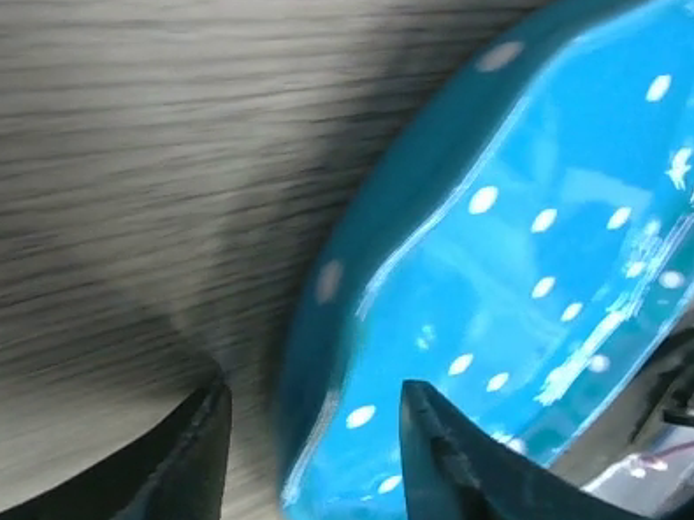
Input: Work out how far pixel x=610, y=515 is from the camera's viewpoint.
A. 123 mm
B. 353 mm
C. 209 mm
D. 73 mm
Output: D
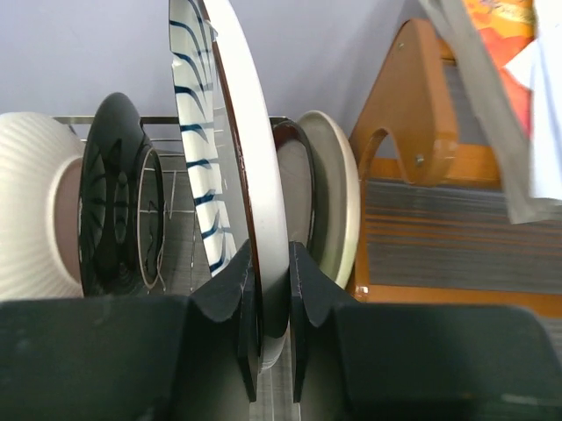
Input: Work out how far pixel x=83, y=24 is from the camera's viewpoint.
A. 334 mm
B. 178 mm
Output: A
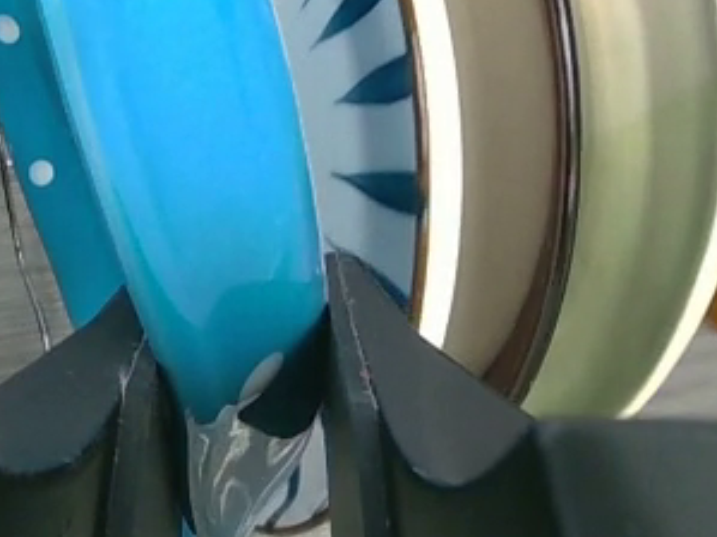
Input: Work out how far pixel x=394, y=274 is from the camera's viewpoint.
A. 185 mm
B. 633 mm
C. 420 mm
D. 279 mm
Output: A
